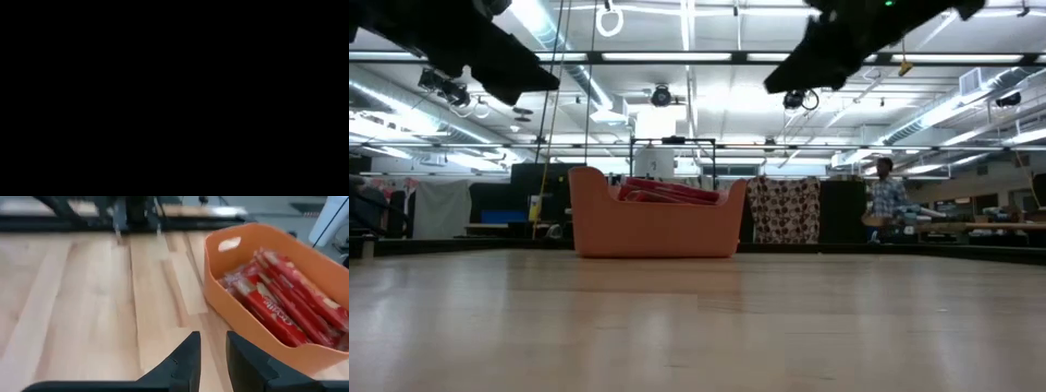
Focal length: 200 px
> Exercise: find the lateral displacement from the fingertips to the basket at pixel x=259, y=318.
It comes to 8.7 cm to the right.
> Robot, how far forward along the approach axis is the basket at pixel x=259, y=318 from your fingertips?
Approximately 18.5 cm.
